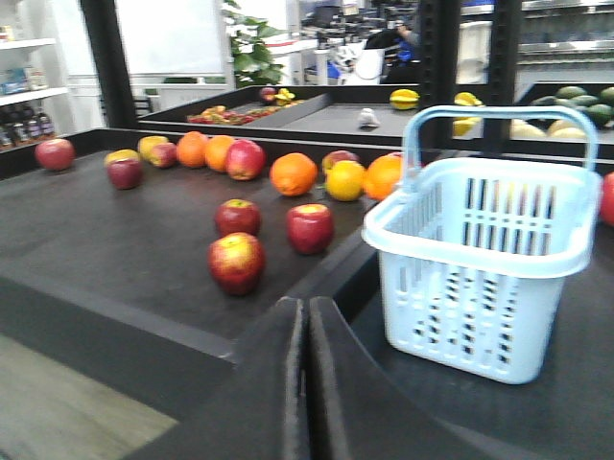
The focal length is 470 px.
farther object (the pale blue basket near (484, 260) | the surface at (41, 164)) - The surface at (41, 164).
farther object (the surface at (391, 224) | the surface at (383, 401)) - The surface at (391, 224).
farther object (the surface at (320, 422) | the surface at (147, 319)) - The surface at (147, 319).
